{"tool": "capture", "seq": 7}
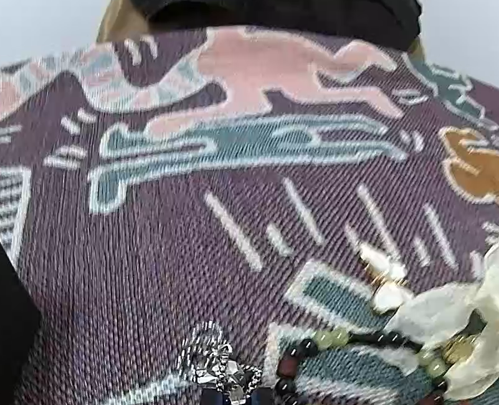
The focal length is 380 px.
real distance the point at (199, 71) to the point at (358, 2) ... 33.6 cm
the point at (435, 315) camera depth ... 15.0 cm
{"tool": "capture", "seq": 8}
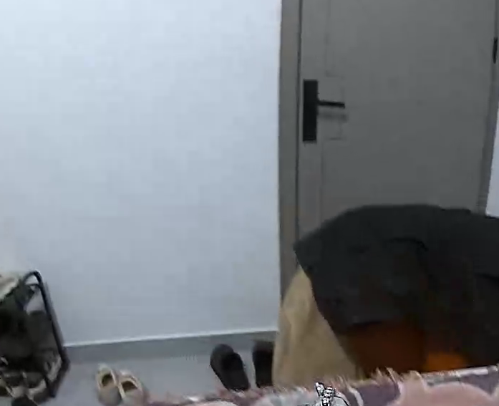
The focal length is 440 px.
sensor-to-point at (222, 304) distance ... 183.3 cm
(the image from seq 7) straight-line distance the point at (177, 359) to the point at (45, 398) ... 5.8 cm
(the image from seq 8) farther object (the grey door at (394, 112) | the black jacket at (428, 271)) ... The grey door
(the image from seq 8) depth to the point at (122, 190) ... 167.9 cm
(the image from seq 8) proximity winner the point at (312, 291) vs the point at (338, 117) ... The point at (312, 291)
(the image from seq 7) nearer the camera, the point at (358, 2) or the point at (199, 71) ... The point at (199, 71)
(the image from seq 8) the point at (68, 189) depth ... 166.3 cm
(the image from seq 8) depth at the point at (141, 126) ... 162.3 cm
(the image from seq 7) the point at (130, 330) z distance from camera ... 15.1 cm
